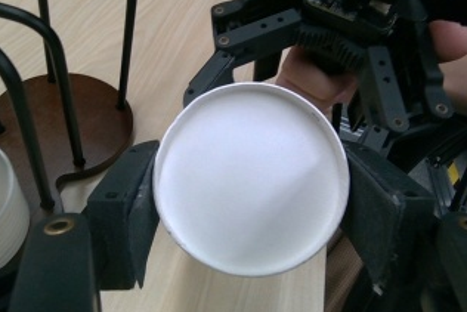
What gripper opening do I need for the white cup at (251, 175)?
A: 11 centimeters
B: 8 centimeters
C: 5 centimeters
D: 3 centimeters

C: 5 centimeters

